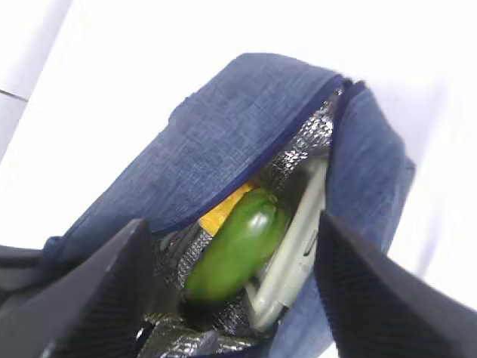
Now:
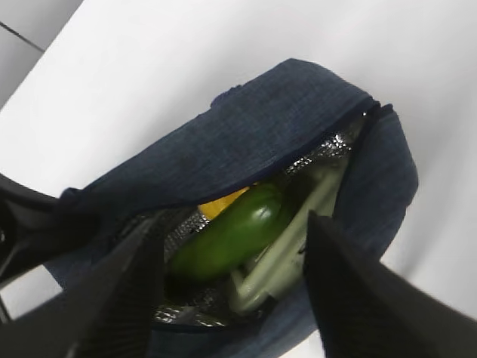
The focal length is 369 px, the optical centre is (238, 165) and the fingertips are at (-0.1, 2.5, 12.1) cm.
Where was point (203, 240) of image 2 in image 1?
[209, 259]
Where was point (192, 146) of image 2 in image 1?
[159, 167]
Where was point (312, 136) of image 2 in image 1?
[281, 129]
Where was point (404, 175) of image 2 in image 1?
[386, 154]
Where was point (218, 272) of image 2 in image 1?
[229, 289]
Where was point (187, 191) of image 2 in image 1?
[169, 214]
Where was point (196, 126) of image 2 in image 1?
[158, 145]
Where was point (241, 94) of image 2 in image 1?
[196, 101]
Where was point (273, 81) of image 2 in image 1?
[227, 80]
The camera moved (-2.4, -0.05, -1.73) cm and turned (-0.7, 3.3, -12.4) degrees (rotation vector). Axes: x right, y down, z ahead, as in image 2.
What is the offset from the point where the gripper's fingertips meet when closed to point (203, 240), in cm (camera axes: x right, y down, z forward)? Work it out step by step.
In image 1: (209, 259)
Lens distortion: small
Without the rotation = (209, 259) rotated by (0.7, -3.3, 12.4) degrees = (169, 244)
Parallax in x = 169 - 203 = -34 px
Pixels from centre = 169 - 238 = -69 px
Depth = (focal length * move right - pixels from centre * move ahead) / parallax = (369 * (-2.4) - (-69) * (-1.73)) / (-34) = (-885.6 - 119.37) / (-34) = -1004.97 / (-34) = 29.6 cm
Right of the camera = (x - centre x) * depth / focal length = (203 - 238) * 29.6 / 369 = -2.8 cm
Down from the camera = (y - centre y) * depth / focal length = (240 - 165) * 29.6 / 369 = 6.0 cm
From the fingertips = (right, down, depth) - fingertips = (-2.8, 6.0, 29.6) - (-0.1, 2.5, 12.1) = (-2.7, 3.5, 17.5) cm
Between the fingers? no
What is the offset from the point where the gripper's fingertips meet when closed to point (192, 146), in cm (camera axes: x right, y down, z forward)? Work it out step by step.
In image 1: (159, 167)
Lens distortion: small
Without the rotation = (159, 167) rotated by (0.7, -3.3, 12.4) degrees = (139, 143)
Parallax in x = 139 - 192 = -53 px
Pixels from centre = 139 - 238 = -99 px
Depth = (focal length * move right - pixels from centre * move ahead) / parallax = (369 * (-2.4) - (-99) * (-1.73)) / (-53) = (-885.6 - 171.27) / (-53) = -1056.87 / (-53) = 19.9 cm
Right of the camera = (x - centre x) * depth / focal length = (192 - 238) * 19.9 / 369 = -2.5 cm
Down from the camera = (y - centre y) * depth / focal length = (146 - 165) * 19.9 / 369 = -1.0 cm
From the fingertips = (right, down, depth) - fingertips = (-2.5, -1.0, 19.9) - (-0.1, 2.5, 12.1) = (-2.4, -3.5, 7.8) cm
Between the fingers? no
